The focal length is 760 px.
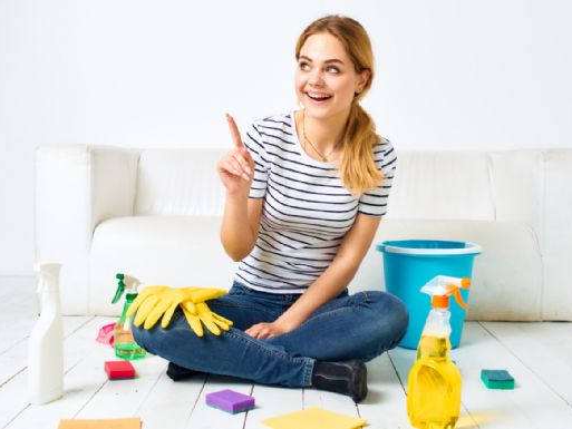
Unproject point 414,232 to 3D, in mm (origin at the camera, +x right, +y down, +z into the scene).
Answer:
(413, 57, 2435)

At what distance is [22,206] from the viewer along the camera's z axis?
332 cm

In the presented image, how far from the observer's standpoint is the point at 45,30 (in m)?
3.26

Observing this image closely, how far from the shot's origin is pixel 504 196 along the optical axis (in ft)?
8.84

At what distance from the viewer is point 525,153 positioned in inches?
101

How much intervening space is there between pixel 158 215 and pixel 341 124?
1.26 m

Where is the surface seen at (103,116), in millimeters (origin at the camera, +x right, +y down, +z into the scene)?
(-784, -421, 3283)

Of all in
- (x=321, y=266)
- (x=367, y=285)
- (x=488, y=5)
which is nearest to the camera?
(x=321, y=266)

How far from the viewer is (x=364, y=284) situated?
2461 mm

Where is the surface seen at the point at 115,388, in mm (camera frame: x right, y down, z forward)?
(-375, 383, 1684)

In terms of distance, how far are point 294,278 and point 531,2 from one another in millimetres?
2040

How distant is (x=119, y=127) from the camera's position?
10.8 ft

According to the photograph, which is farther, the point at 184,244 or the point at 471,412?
the point at 184,244

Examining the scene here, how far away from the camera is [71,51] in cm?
327

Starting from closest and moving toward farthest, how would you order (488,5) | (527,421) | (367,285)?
1. (527,421)
2. (367,285)
3. (488,5)

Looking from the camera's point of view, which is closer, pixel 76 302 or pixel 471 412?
pixel 471 412

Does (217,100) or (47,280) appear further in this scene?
(217,100)

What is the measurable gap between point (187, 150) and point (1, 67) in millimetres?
955

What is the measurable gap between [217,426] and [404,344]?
0.83 m

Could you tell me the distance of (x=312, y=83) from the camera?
169 centimetres

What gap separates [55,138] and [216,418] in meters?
2.13

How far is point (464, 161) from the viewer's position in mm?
2902

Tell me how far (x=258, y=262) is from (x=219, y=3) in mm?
1763
